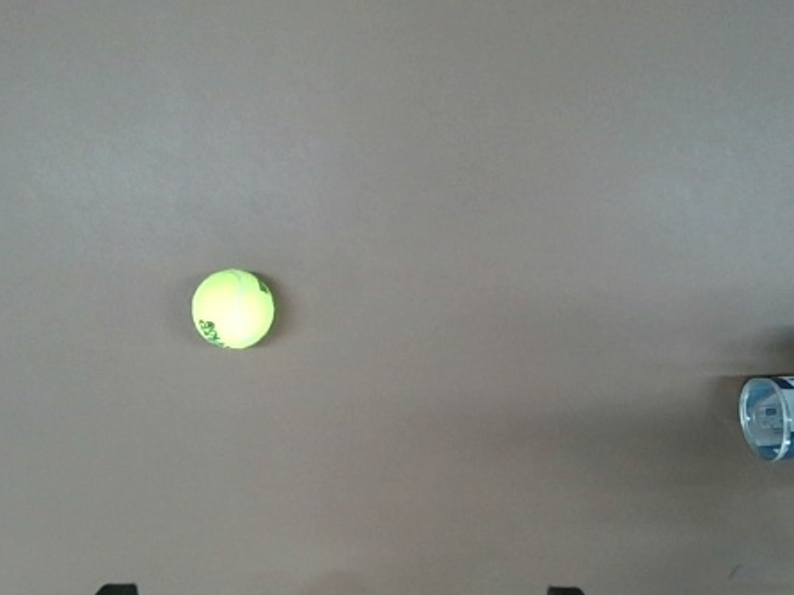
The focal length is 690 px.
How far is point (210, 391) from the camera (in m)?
0.639
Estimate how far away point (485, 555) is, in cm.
67.3
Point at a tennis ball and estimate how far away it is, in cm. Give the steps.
Position in the image: (231, 304)
Edge pixels: (192, 308), (274, 308)
Size in the image = 274 - 192 = 82 px
Real size ≈ 6.7 cm
Depth = focal length · real size / size in the image = 690 · 6.7 / 82 = 56.4 cm
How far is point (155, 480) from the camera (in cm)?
65.5
